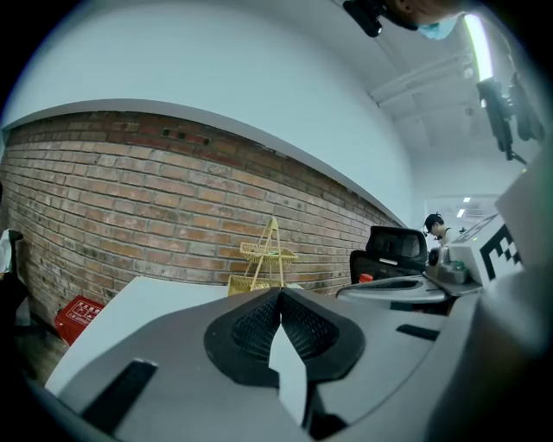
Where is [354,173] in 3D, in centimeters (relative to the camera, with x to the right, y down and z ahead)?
(49.3, -32.8, 75.3)

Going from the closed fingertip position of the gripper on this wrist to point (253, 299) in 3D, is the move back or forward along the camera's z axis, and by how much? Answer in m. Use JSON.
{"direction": "back", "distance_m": 0.018}

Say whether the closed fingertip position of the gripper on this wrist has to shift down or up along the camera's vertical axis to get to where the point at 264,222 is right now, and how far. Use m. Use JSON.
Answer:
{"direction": "up", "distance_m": 0.058}

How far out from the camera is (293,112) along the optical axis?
520 millimetres

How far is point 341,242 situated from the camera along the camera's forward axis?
91.3 cm

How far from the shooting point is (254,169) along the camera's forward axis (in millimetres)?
592

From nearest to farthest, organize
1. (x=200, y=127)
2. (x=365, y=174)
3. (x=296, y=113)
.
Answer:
(x=200, y=127) → (x=296, y=113) → (x=365, y=174)

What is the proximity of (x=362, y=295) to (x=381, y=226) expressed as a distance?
0.65m

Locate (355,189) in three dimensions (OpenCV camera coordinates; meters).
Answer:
(0.550, -0.243, 0.846)

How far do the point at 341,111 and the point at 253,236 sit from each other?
1012 millimetres

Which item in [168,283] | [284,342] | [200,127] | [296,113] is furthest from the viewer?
[296,113]

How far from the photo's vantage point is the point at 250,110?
16.85 inches

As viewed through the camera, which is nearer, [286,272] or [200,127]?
[200,127]

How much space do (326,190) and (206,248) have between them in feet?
2.48

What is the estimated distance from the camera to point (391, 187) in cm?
112.0

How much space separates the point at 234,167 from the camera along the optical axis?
55.0 cm

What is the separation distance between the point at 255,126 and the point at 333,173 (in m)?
0.49

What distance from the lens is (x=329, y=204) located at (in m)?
0.83

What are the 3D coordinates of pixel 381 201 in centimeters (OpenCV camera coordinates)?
(90.1, -19.1, 97.1)

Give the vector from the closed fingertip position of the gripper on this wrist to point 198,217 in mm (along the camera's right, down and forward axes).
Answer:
(-341, -79, 382)

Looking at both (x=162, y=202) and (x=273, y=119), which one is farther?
(x=273, y=119)

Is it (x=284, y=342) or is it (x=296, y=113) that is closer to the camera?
(x=284, y=342)

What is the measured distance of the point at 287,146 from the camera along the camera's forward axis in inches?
21.38

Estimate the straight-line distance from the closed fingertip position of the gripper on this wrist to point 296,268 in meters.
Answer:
0.66

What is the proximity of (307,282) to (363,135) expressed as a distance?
1.19 metres

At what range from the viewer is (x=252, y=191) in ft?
1.95

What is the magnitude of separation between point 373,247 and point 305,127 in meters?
0.73
